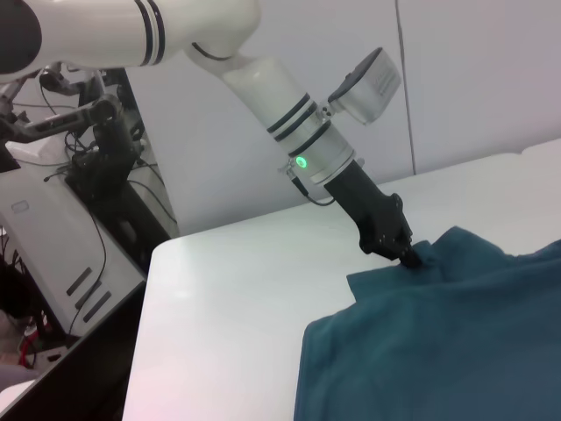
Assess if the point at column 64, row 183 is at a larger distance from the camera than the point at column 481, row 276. yes
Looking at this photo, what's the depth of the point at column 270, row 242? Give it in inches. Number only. 29.1
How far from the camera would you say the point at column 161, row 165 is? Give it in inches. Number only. 31.0
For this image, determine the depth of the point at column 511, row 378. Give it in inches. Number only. 17.4
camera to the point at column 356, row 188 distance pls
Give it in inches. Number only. 21.4
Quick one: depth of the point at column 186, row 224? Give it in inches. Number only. 33.0
